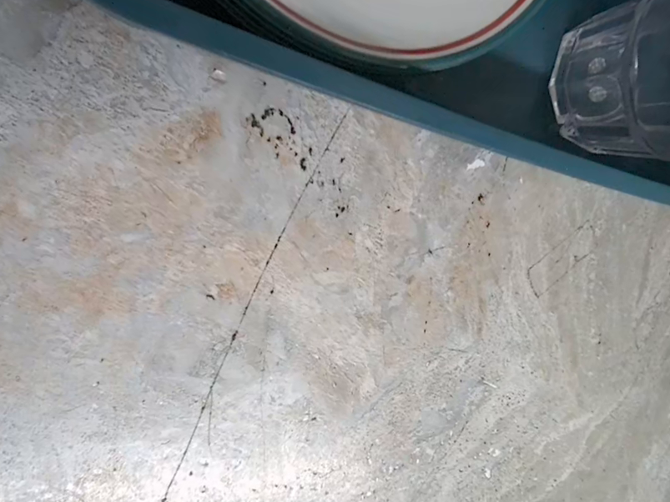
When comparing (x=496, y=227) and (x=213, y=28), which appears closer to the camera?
(x=213, y=28)

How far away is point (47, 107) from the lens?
21.9cm

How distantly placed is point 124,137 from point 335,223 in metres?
0.09

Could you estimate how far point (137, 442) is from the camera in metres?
0.24

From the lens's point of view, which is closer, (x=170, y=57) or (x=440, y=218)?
(x=170, y=57)

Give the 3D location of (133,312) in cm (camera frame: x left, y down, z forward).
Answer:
(8.0, 2.5, 23.5)

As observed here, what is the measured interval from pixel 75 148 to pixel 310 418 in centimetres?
14.6

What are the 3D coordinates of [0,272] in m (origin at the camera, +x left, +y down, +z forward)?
(0.120, 0.009, 0.217)

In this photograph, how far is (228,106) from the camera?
0.801 ft

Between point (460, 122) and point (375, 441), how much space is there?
0.16 m

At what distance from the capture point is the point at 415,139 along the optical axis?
279 mm

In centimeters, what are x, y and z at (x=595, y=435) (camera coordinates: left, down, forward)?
(-17.7, 11.7, 35.4)

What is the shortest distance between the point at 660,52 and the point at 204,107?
0.632 ft

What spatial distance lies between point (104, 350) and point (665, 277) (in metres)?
0.35

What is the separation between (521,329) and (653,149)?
11.4 cm

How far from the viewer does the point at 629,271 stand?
1.146ft

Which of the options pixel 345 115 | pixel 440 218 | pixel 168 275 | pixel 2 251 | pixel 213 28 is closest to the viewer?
pixel 213 28

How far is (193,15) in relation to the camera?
164 mm

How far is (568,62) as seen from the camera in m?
0.30

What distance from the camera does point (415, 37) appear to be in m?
0.23

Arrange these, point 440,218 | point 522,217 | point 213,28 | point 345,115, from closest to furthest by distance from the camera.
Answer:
point 213,28, point 345,115, point 440,218, point 522,217

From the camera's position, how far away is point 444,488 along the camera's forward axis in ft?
1.01

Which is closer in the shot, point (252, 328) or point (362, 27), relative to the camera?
point (362, 27)
